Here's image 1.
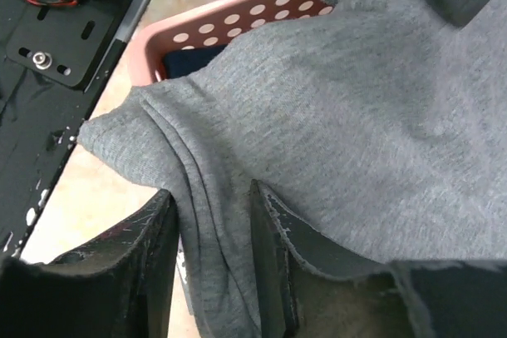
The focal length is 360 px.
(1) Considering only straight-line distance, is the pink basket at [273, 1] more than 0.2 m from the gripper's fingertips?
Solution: no
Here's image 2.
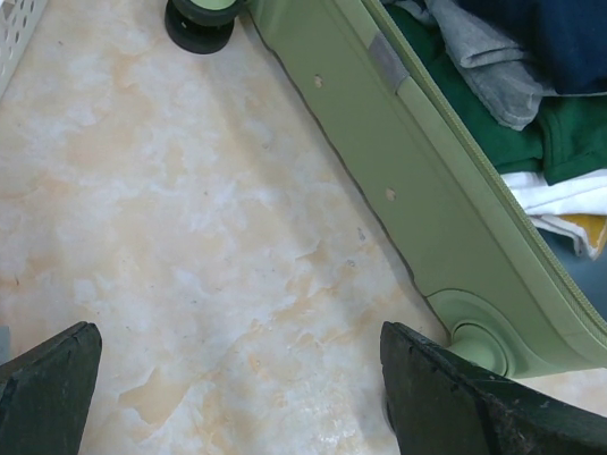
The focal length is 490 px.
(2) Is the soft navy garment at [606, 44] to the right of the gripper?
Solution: yes
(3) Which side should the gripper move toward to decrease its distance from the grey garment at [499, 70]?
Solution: right
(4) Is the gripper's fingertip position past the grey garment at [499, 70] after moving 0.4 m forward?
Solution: yes
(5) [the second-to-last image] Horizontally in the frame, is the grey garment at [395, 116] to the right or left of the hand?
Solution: right
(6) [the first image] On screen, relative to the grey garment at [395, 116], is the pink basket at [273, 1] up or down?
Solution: up
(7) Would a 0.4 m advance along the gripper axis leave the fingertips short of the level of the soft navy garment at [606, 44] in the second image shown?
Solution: no
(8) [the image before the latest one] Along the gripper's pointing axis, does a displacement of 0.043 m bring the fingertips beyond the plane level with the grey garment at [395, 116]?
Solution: yes
